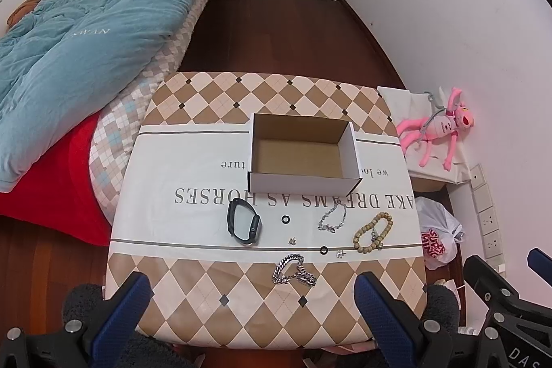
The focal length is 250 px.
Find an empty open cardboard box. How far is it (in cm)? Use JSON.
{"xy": [303, 153], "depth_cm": 45.4}
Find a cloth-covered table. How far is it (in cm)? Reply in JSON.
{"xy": [208, 314], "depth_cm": 34.6}
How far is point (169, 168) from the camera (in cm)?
44.2
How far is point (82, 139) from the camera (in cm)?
40.2
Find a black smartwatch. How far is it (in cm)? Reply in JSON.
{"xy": [244, 226], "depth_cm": 40.1}
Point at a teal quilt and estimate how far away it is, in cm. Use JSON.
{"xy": [59, 60], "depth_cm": 33.4}
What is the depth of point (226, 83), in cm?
52.9
